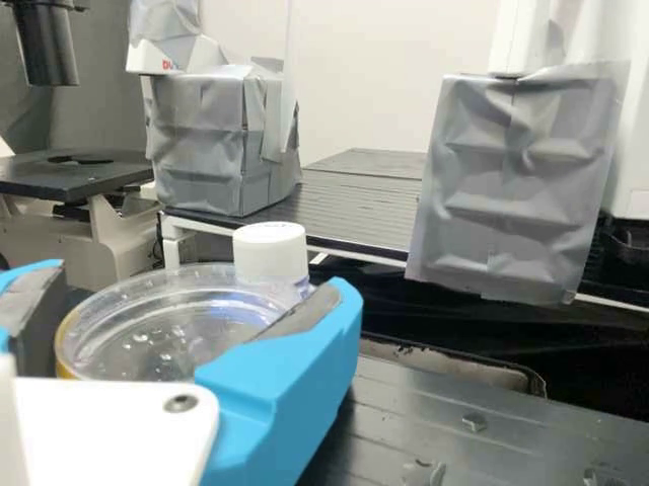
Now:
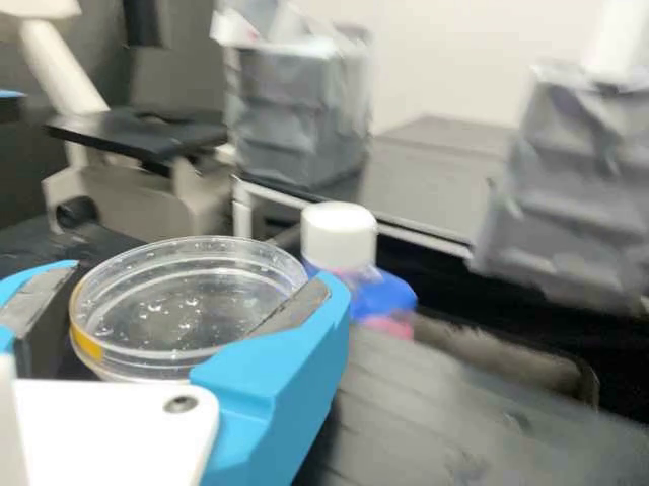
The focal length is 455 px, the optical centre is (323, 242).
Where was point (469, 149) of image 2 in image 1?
[397, 175]
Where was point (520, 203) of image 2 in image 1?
[446, 205]
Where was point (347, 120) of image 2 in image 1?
[272, 145]
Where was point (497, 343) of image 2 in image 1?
[444, 359]
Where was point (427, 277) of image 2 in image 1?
[370, 303]
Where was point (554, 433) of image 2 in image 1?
[506, 424]
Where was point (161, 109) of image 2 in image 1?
[77, 153]
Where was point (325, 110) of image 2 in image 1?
[247, 133]
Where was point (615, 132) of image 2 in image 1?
[523, 124]
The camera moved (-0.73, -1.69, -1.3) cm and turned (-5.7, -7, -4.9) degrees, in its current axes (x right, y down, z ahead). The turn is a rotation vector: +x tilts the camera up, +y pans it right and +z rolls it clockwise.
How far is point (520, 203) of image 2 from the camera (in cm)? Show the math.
Same point in image 1: (446, 205)
Lens distortion: small
With the camera's turn undone = (446, 205) rotated by (5.7, 7, 4.9) degrees = (515, 170)
Parallax in y = 170 − 203 = -33 px
Pixels from centre = 170 − 242 = -72 px
Depth = (focal length × move down − pixels from centre × move ahead) ÷ parallax = (455 × (-1.69) − (-72) × (-1.3)) ÷ (-33) = (-768.95 − 93.6) ÷ (-33) = -862.55 ÷ (-33) = 26.1 cm
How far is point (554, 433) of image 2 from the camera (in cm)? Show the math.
Same point in image 1: (506, 424)
Lens distortion: small
With the camera's turn undone = (506, 424) rotated by (5.7, 7, 4.9) degrees = (551, 399)
Parallax in y = 399 − 433 = -34 px
Pixels from centre = 399 − 242 = 157 px
Depth = (focal length × move down − pixels from centre × move ahead) ÷ parallax = (455 × (-1.69) − 157 × (-1.3)) ÷ (-34) = (-768.95 − (-204.1)) ÷ (-34) = -564.85 ÷ (-34) = 16.6 cm
